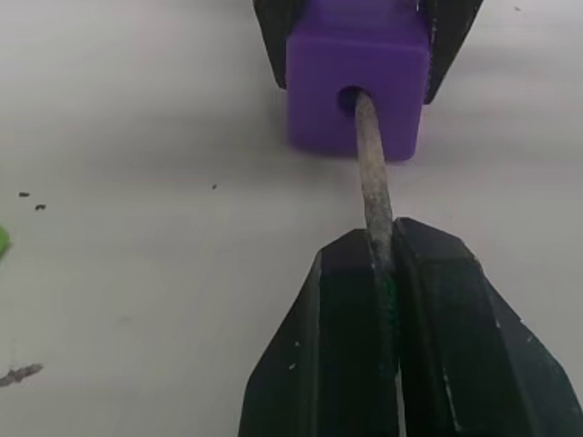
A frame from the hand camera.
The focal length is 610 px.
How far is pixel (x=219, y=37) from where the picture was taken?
173 mm

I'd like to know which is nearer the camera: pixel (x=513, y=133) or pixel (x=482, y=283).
pixel (x=482, y=283)

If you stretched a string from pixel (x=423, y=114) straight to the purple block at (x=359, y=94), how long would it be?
26 mm

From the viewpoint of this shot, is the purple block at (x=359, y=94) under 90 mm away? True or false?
false

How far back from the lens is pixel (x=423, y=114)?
146 mm

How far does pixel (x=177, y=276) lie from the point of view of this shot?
118 mm

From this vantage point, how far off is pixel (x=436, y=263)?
80 mm

